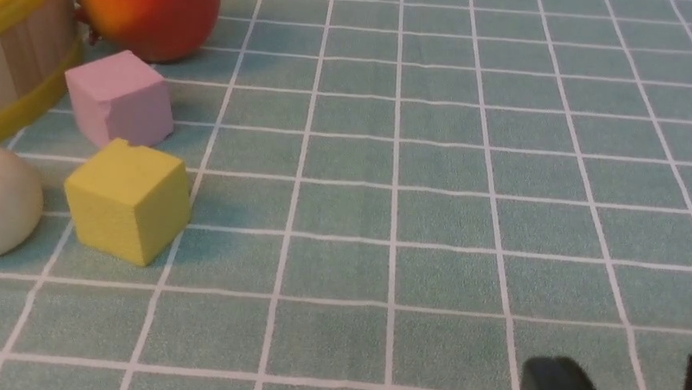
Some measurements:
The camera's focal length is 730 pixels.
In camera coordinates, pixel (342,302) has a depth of 29.9 cm.
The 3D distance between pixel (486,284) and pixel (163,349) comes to 13.7 cm.
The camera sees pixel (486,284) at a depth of 31.1 cm.
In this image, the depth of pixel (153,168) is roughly 30.3 cm.
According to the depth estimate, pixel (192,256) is 31.4 cm from the camera.
